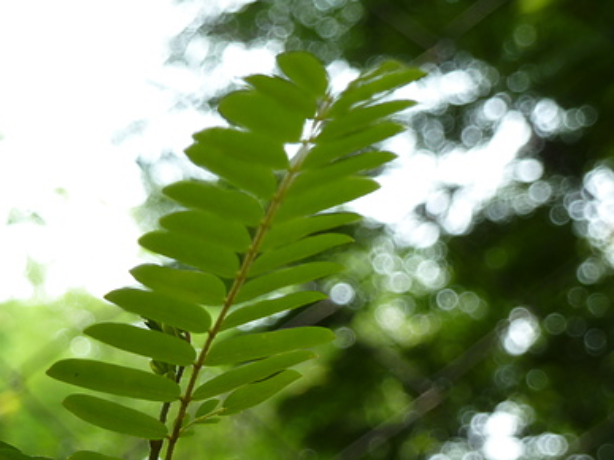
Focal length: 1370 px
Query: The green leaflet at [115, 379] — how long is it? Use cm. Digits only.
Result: 2.5
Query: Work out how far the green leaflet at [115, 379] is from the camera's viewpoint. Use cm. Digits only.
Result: 25.8
